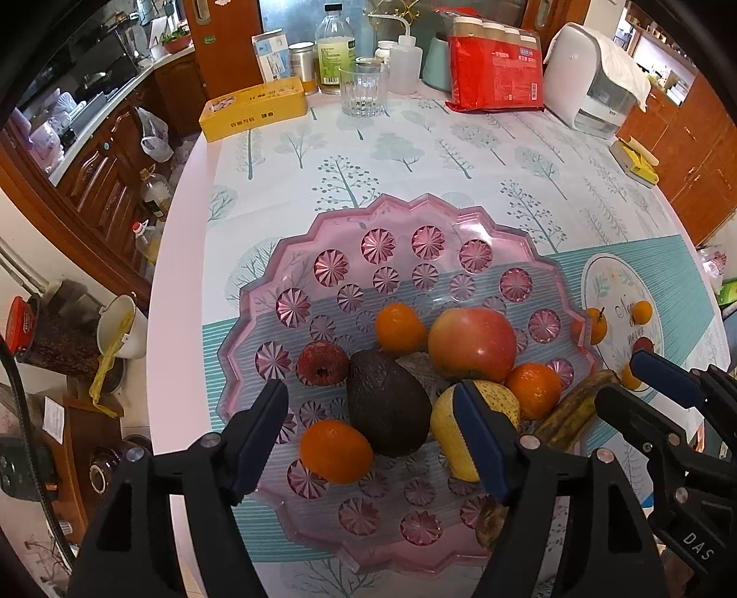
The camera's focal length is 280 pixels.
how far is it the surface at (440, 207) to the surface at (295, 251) Roughly 121 millimeters
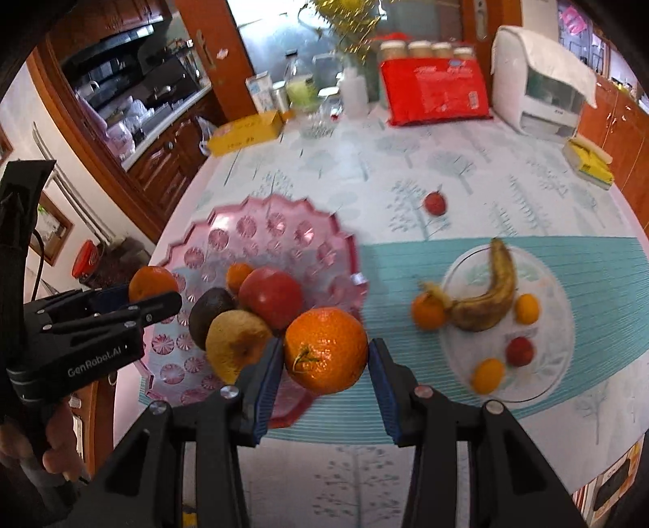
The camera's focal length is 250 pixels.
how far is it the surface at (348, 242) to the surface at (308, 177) Roughly 235 millimeters
